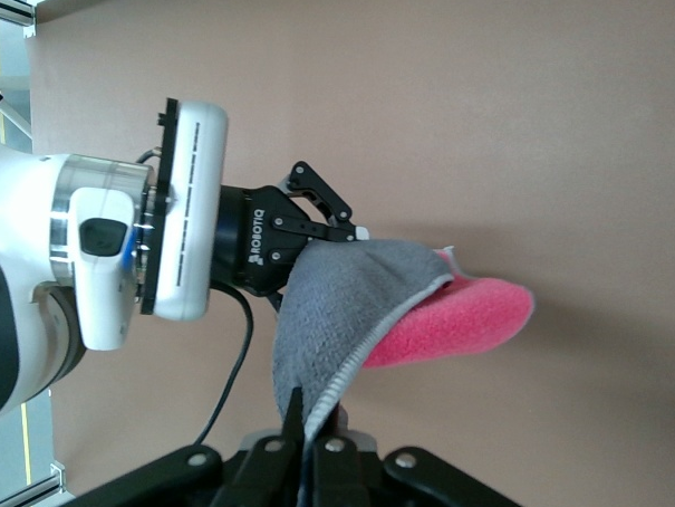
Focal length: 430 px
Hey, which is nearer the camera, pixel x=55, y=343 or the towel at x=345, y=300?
the towel at x=345, y=300
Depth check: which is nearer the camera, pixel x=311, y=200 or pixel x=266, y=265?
pixel x=266, y=265
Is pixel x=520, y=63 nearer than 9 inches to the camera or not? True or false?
false
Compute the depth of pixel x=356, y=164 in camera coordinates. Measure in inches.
approximately 23.8 inches
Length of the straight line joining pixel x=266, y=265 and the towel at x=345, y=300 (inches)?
approximately 4.7 inches
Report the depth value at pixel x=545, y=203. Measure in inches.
approximately 19.0 inches
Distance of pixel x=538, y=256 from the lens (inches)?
approximately 19.3 inches
